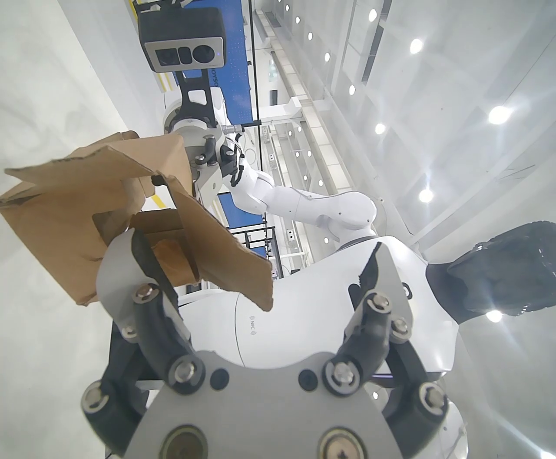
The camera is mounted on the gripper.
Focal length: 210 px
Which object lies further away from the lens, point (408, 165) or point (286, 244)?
That would be point (286, 244).
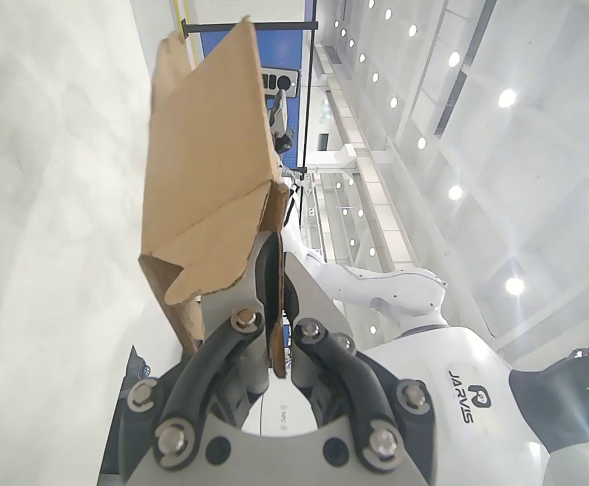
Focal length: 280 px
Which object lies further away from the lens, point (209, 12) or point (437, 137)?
That would be point (437, 137).
